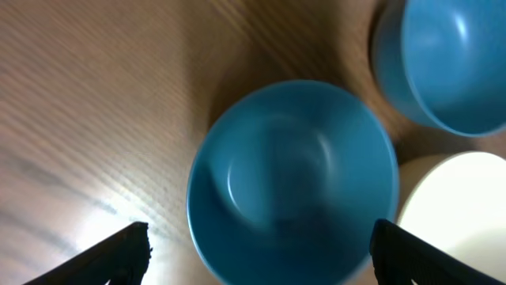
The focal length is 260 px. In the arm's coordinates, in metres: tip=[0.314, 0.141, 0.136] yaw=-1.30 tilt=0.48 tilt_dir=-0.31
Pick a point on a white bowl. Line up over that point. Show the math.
White bowl: pixel (452, 214)
Going straight down, the gripper lands at: (211, 173)
Offset right in the image ≈ 0.296 m
Offset up in the image ≈ -0.064 m
Image right, in the arm's axes = (cos(yaw), sin(yaw)) = (cos(-1.30), sin(-1.30)) = (0.267, -0.964)
Image up, in the arm's axes = (-sin(yaw), cos(yaw)) = (0.964, 0.267)
Move = offset right * image right + offset up * image up = 0.296 * (0.267, -0.964) + (-0.064) * (0.964, 0.267) = (0.017, -0.302) m
Goal = tip + move = (0.314, 0.141) + (0.017, -0.302) = (0.331, -0.161) m
Distance to move = sqrt(0.017^2 + (-0.302)^2) = 0.302 m
Already lined up (within 0.02 m)? 0.302 >= 0.02, so no
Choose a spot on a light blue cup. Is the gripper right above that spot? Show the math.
Light blue cup: pixel (294, 187)
Going straight down, the gripper lands at: (211, 173)
Offset right in the image ≈ 0.084 m
Offset up in the image ≈ -0.019 m
Image right, in the arm's axes = (cos(yaw), sin(yaw)) = (cos(-1.30), sin(-1.30)) = (0.267, -0.964)
Image up, in the arm's axes = (-sin(yaw), cos(yaw)) = (0.964, 0.267)
Move = offset right * image right + offset up * image up = 0.084 * (0.267, -0.964) + (-0.019) * (0.964, 0.267) = (0.004, -0.086) m
Goal = tip + move = (0.314, 0.141) + (0.004, -0.086) = (0.318, 0.055) m
Distance to move = sqrt(0.004^2 + (-0.086)^2) = 0.086 m
Lined up (within 0.02 m)? 0.086 >= 0.02, so no
